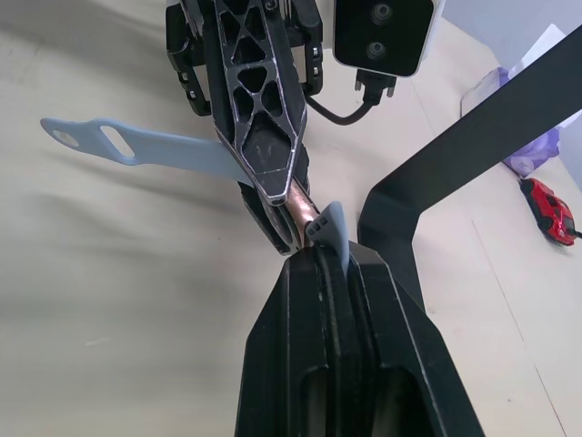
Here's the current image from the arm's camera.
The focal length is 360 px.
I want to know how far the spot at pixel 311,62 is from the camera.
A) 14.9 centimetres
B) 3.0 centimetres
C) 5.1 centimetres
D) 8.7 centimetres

A

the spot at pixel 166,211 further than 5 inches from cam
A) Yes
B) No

A

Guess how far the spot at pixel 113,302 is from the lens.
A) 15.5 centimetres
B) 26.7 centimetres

A

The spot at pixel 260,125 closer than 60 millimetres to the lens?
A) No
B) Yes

A

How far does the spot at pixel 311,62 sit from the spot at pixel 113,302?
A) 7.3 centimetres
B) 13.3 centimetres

B

